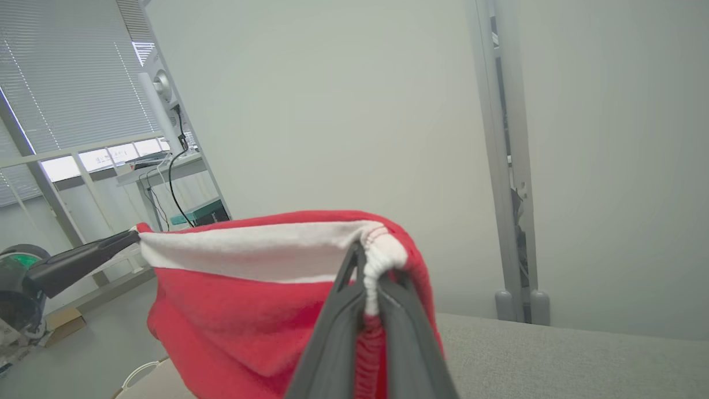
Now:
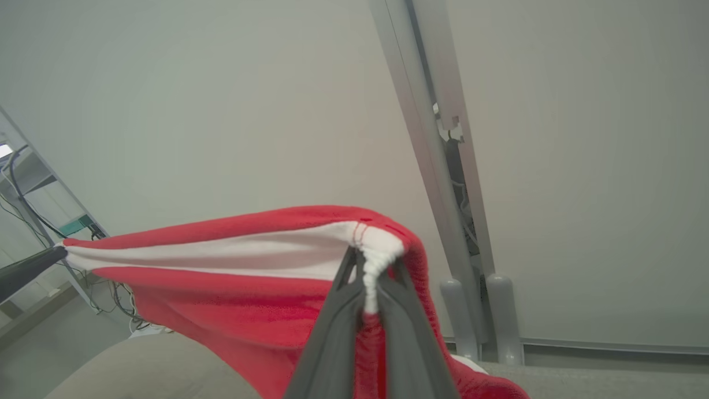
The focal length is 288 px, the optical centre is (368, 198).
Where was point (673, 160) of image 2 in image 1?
[663, 217]
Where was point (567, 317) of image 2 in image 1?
[592, 334]
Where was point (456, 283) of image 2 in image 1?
[507, 294]
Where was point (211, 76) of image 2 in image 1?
[363, 128]
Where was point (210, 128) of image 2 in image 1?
[350, 158]
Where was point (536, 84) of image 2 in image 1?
[575, 160]
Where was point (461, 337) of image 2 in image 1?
hidden
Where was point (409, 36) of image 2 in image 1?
[500, 124]
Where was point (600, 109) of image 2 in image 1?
[615, 180]
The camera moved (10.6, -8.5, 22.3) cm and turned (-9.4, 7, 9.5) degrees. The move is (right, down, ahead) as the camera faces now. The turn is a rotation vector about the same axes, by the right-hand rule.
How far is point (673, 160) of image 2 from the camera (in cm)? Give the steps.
Match in image 1: (663, 217)
Lens distortion: too large to triangulate
Depth ≈ 28.8 cm
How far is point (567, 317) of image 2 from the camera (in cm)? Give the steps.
Match in image 1: (592, 334)
Lens distortion: small
Without the rotation = (592, 334) rotated by (9.4, -7, -9.5) degrees = (544, 241)
Parallax in y = 241 − 317 = -76 px
Pixels from centre = 241 − 198 = 43 px
Depth = (focal length × move down − pixels from centre × move ahead) / parallax = (288 × (-8.5) − 43 × 22.3) / (-76) = (-2448 − 958.9) / (-76) = -3406.9 / (-76) = 44.8 cm
